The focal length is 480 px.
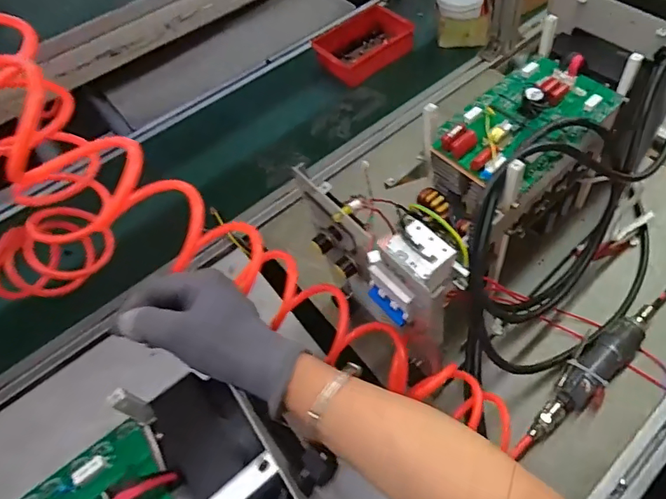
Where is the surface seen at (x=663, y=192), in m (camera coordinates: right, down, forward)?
(0.543, -0.093, 0.723)

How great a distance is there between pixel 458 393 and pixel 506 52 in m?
0.72

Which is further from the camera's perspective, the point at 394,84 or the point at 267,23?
the point at 267,23

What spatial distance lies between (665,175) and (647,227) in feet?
0.36

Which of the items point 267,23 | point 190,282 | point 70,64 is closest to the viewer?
point 190,282

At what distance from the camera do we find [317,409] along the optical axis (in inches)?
13.75

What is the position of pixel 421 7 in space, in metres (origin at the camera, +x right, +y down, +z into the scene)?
(0.217, -0.593, 1.103)

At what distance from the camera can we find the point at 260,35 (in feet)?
4.34

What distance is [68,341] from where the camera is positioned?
30.36 inches

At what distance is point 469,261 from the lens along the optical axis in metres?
0.47

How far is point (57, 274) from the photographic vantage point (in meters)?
0.57

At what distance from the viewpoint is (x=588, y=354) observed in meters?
0.60

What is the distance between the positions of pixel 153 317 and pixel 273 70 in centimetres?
83.0

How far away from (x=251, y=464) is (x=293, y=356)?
0.241 ft

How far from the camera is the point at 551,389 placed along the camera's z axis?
0.61 m

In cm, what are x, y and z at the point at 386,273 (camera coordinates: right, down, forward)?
(5.2, 2.0, 45.2)

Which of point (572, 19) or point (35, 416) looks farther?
point (35, 416)

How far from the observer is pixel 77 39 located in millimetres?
511

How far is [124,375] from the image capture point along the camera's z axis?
2.575 ft

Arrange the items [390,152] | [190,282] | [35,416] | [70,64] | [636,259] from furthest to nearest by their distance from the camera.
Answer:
[390,152] > [35,416] > [636,259] > [70,64] > [190,282]

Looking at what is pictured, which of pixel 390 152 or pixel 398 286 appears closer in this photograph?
pixel 398 286

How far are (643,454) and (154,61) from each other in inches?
46.41

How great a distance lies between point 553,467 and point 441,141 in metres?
0.41
